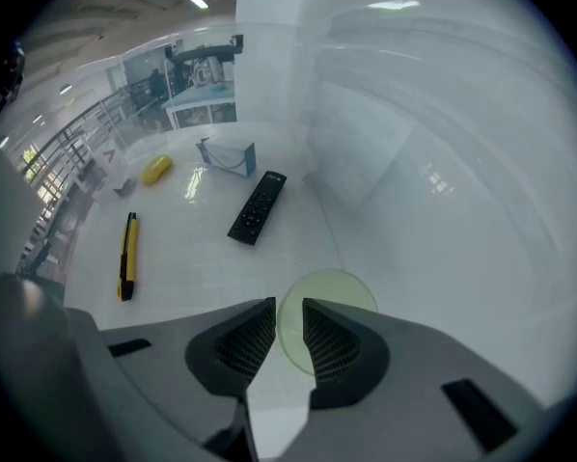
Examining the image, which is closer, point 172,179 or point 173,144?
point 172,179

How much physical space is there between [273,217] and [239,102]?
19.12 inches

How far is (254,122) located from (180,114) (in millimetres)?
3241

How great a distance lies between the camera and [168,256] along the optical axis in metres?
0.189

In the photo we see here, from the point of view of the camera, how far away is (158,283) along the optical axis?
0.168 m

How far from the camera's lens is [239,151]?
0.766 feet

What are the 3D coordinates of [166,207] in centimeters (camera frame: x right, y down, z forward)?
(-23.2, -4.4, 22.7)

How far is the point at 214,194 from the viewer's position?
251mm

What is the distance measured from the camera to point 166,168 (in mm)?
275

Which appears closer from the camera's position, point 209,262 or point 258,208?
point 209,262

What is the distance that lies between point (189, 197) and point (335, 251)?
28.1 centimetres

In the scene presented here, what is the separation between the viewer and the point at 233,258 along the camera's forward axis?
0.201 m

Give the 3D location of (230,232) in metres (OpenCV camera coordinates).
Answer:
(-0.086, 0.003, 0.206)

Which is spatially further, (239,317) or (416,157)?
(416,157)

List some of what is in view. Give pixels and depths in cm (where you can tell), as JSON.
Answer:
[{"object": "small white box", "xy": [229, 154], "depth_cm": 24.5}, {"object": "yellow utility knife", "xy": [128, 257]}, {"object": "pale green cup", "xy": [331, 285]}, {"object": "black remote", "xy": [257, 206], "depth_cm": 22.9}]

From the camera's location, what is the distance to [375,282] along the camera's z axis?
0.190m

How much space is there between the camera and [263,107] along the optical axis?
0.416 meters

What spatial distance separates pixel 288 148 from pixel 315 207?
0.199 metres
